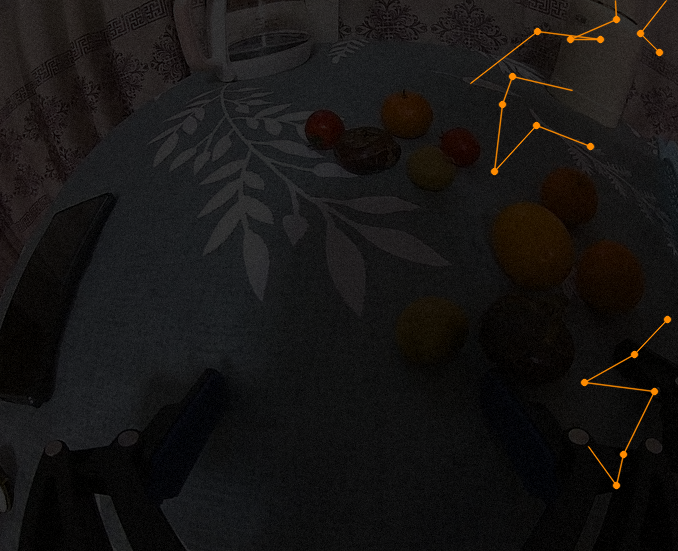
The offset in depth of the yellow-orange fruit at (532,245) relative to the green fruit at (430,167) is -1.9 in.
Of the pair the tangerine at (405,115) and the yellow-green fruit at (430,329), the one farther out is the tangerine.
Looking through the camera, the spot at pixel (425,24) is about 16.9 in away.
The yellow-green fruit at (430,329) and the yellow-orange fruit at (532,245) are 2.5 in apart.
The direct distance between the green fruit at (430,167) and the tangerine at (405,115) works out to 2.5 in.
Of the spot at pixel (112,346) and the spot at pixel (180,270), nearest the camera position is the spot at pixel (112,346).
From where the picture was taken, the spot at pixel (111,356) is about 4.6 in away.
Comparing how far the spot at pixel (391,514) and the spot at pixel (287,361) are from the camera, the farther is the spot at pixel (287,361).
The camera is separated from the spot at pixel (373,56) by 14.1 in.
